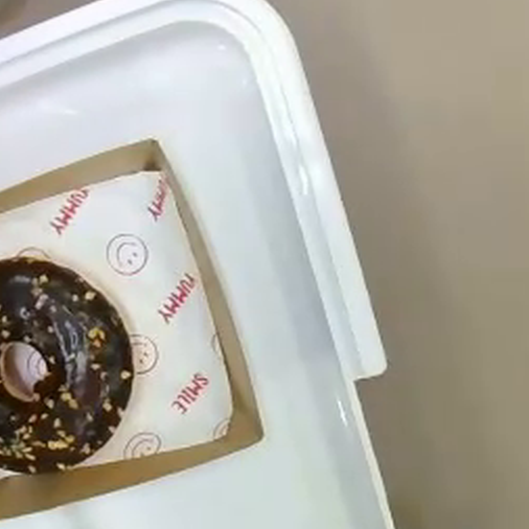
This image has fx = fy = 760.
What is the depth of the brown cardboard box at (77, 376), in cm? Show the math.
True size ≈ 13.6 cm
Endpoints: (6, 190), (121, 489)
Size in the image = √((121 − 6)² + (489 − 190)²) = 320 px
Depth = focal length × true size / size in the image = 760 × 13.6 / 320 = 32.3 cm
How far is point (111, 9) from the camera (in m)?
0.268
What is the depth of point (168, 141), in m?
0.302
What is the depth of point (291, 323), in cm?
32.5
